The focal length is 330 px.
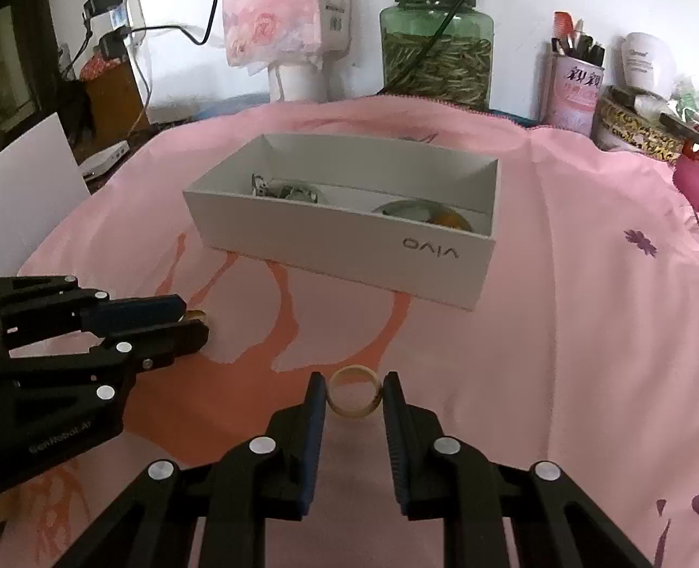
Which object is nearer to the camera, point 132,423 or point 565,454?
point 565,454

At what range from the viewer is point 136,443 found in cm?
12.2

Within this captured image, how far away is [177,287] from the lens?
194mm

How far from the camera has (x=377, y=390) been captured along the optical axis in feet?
0.43

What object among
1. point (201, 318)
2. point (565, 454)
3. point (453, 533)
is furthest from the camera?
point (201, 318)

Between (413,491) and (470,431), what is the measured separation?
67 mm

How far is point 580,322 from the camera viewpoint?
0.486 feet

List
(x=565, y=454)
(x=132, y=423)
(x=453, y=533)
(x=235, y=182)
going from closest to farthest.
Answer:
(x=453, y=533)
(x=565, y=454)
(x=132, y=423)
(x=235, y=182)

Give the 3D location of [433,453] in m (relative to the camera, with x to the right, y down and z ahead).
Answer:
(0.021, 0.042, 0.073)

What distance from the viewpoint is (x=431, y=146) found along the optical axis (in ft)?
0.67

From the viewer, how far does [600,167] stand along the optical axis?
9.77 inches

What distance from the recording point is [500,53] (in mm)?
294

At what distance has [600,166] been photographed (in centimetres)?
24.8

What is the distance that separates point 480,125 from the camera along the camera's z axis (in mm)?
285

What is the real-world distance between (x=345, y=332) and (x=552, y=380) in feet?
0.34

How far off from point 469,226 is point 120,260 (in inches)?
10.35

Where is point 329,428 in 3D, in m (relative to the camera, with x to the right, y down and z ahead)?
(-0.008, 0.059, 0.127)

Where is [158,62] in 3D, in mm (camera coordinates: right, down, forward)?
(-365, -432, 452)

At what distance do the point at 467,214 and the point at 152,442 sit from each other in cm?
23.6

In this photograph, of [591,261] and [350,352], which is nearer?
[350,352]

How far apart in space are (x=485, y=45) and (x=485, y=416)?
1.060ft

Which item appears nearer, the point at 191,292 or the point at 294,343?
the point at 294,343

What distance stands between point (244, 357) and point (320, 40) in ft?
1.03
